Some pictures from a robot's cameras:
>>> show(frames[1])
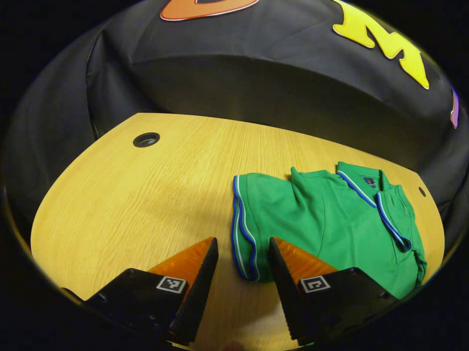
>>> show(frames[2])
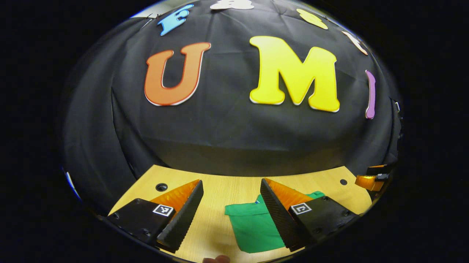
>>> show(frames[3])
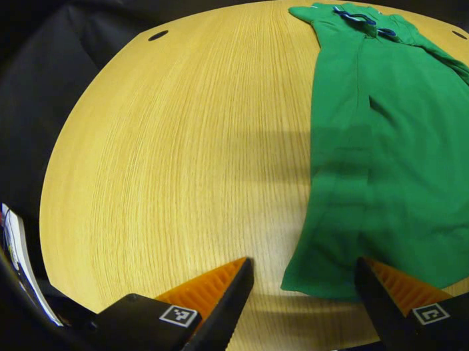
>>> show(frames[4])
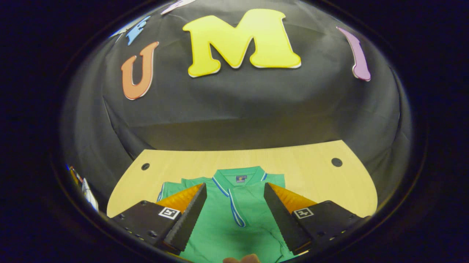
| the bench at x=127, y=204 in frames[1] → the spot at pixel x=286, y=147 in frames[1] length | 28.1 cm. |
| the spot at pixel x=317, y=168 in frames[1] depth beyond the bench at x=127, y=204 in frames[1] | 8.5 cm. |
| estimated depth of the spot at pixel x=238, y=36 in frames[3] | 31.8 cm. |
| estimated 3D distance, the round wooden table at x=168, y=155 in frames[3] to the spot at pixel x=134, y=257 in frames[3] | 13.2 cm. |
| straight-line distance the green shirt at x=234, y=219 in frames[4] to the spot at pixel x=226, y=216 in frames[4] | 2.5 cm. |
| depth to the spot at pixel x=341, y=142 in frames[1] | 33.0 cm. |
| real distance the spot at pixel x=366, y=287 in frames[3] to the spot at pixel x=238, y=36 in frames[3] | 44.4 cm. |
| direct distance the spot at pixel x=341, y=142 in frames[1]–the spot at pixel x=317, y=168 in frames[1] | 17.3 cm. |
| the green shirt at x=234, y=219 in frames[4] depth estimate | 22.6 cm. |
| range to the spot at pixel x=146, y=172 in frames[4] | 39.5 cm. |
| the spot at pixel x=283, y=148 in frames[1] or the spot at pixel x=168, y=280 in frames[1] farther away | The spot at pixel x=283, y=148 in frames[1]. |
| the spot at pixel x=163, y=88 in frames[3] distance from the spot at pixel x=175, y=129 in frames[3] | 11.1 cm. |
